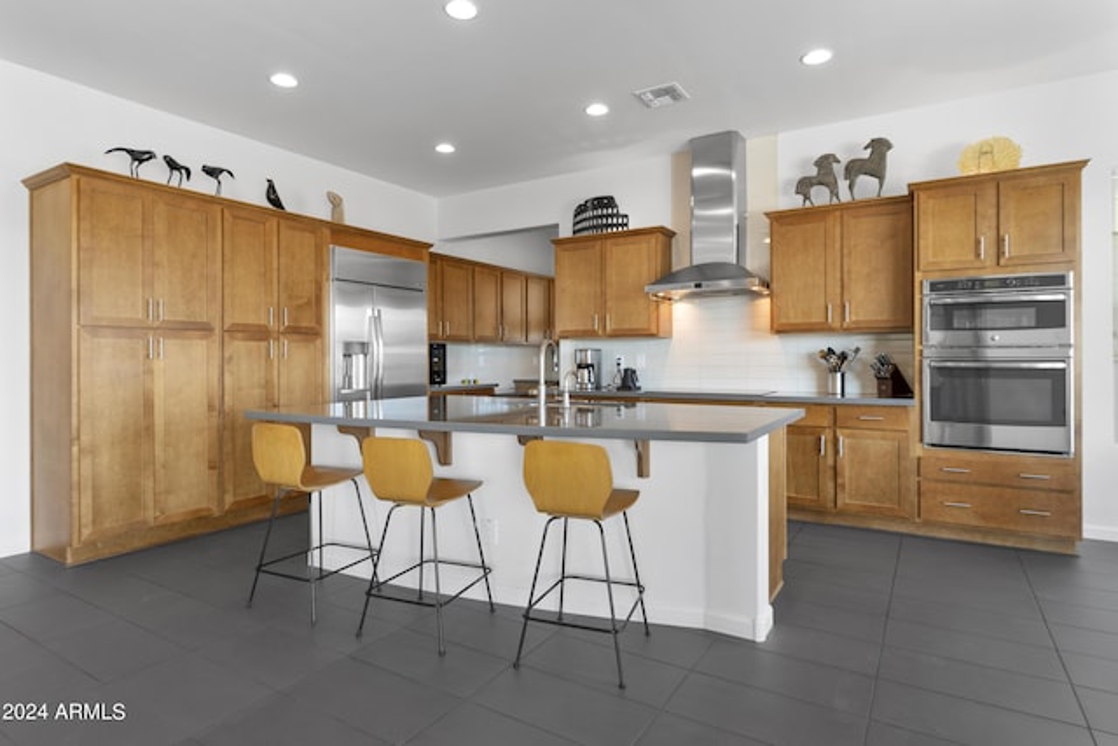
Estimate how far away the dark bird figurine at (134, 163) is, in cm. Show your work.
Edge pixels: (104, 153), (155, 153)
True size ≈ 32.9 cm
Size in pixels = 155 - 104 = 51 px
Focal length ≈ 620 px
Depth = focal length * true size / size in pixels = 620 * 32.9 / 51 = 400.0 cm
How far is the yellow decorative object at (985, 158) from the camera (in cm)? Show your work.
Edge pixels: (957, 161), (1021, 150)
True size ≈ 41.9 cm
Size in pixels = sqrt((1021 - 957)^2 + (161 - 150)^2) = 65 px
Depth = focal length * true size / size in pixels = 620 * 41.9 / 65 = 399.7 cm
